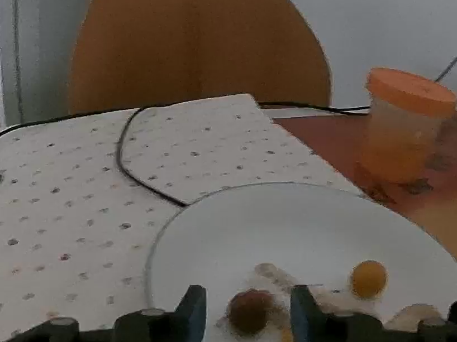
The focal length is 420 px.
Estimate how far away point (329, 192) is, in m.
0.32
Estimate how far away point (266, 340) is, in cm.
23.1
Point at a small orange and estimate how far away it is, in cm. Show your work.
Position in the image: (367, 278)
Opposite edges: (368, 260), (368, 298)
Apparent size = 298 - 260 = 38 px
Physical size ~ 2.5 cm
Distance from the camera = focal length * physical size / apparent size = 420 * 2.5 / 38 = 27.6 cm
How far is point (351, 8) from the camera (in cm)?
101.6
